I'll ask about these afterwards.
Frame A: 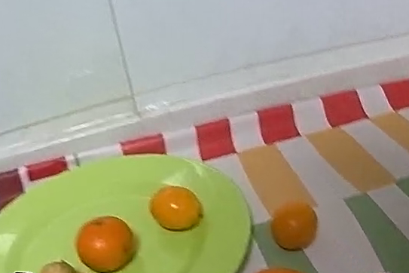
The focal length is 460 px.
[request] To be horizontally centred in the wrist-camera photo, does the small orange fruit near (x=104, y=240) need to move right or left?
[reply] right
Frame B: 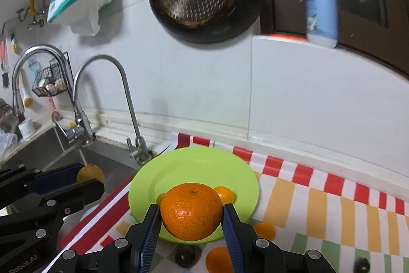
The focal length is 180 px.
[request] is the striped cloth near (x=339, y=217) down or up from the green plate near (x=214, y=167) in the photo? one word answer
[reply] down
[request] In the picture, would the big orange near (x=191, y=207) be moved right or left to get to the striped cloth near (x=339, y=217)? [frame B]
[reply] right
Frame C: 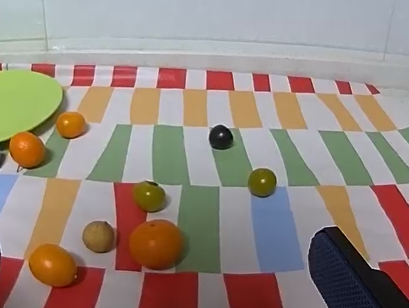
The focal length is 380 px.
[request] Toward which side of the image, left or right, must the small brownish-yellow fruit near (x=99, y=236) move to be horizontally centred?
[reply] right
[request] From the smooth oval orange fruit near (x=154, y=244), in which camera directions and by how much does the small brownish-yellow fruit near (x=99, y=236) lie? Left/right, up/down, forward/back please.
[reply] left: 4.3 cm, then up: 0.1 cm, then forward: 1.7 cm
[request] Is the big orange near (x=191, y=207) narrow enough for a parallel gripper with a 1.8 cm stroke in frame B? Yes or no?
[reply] no
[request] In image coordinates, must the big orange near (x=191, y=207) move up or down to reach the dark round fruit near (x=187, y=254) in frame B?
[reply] down
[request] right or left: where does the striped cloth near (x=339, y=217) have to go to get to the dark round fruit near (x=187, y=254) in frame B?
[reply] left
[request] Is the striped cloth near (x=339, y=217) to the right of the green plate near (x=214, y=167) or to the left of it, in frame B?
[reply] right
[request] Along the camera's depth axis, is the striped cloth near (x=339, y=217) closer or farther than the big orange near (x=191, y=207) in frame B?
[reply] farther
